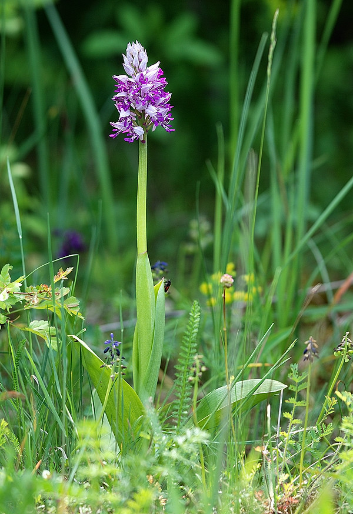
Q1. What is the real-world size of the thin green stalk located at (226, 365) at its longest? [cm]
A1. about 10.4 cm

Q2. What is the depth value of the green flower stem located at (141, 197)? [cm]
A2. about 52.9 cm

Q3. Say the depth of the thin green stalk located at (226, 365). [cm]
A3. about 49.8 cm

